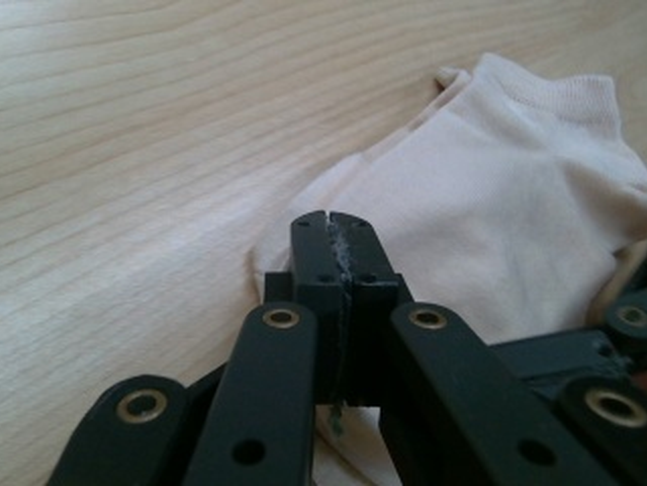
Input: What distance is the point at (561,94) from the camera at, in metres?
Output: Estimated at 0.199 m.
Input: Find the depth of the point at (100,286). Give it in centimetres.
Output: Estimated at 9.2 cm.
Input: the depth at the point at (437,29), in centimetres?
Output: About 20.5 cm.
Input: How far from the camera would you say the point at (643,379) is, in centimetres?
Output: Roughly 8.5 cm.
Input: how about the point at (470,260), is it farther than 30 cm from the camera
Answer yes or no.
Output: no
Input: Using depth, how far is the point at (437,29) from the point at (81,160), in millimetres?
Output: About 170 mm apart.
